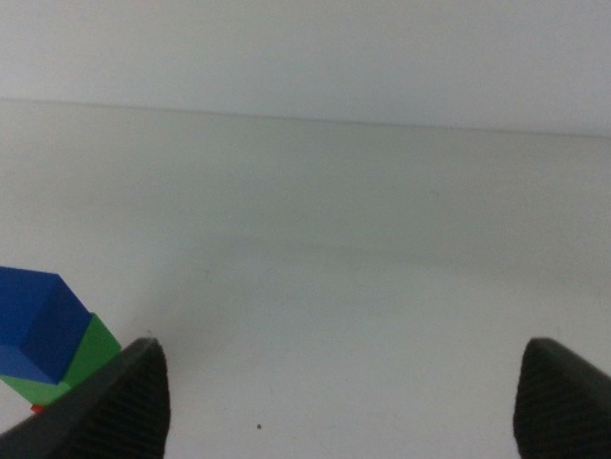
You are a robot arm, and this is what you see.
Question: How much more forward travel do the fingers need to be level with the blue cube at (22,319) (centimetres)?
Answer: 19 cm forward.

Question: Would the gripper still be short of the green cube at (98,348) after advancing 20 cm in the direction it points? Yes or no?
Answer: yes

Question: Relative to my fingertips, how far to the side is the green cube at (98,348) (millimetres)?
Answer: It comes to 154 mm left.

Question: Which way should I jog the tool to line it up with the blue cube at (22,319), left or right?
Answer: left

